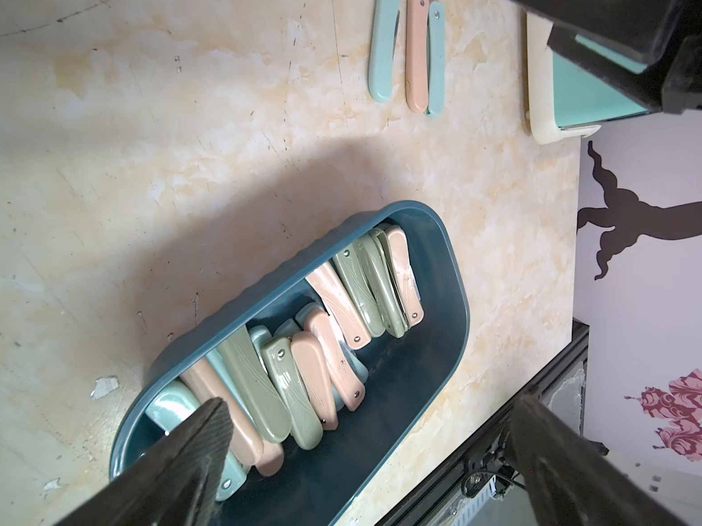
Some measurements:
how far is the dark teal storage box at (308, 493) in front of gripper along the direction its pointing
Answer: It's 6.2 centimeters.
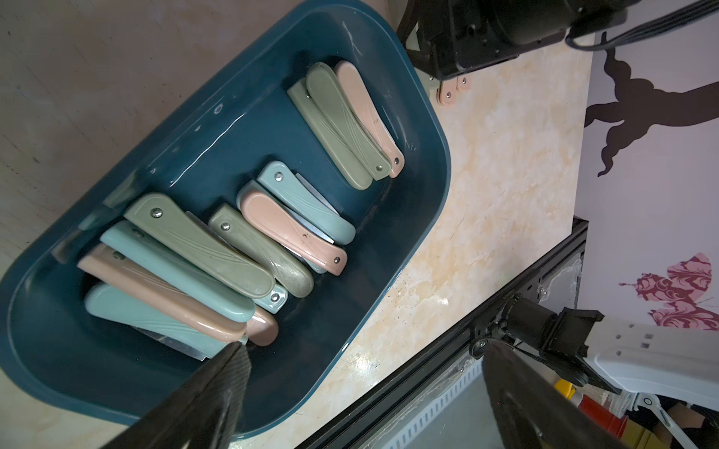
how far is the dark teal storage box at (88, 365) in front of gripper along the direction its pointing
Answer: It's 1.7 centimeters.
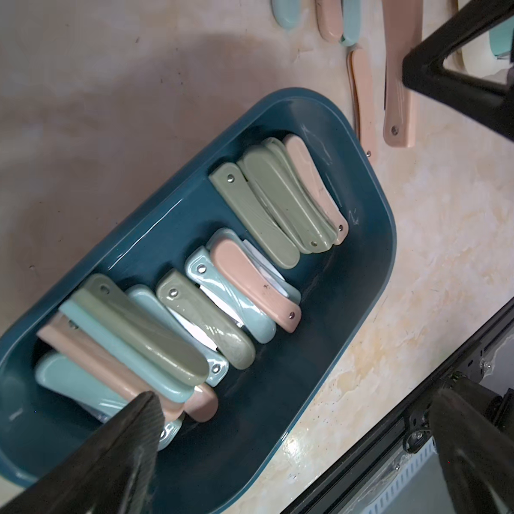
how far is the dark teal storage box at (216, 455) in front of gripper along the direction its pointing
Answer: It's 5.9 centimeters.
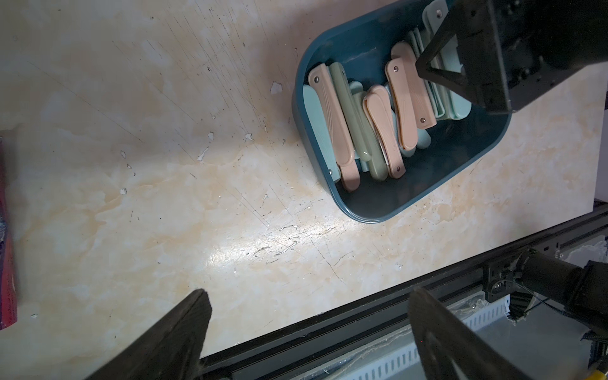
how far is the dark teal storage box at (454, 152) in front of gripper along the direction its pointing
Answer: It's 17.9 centimeters.
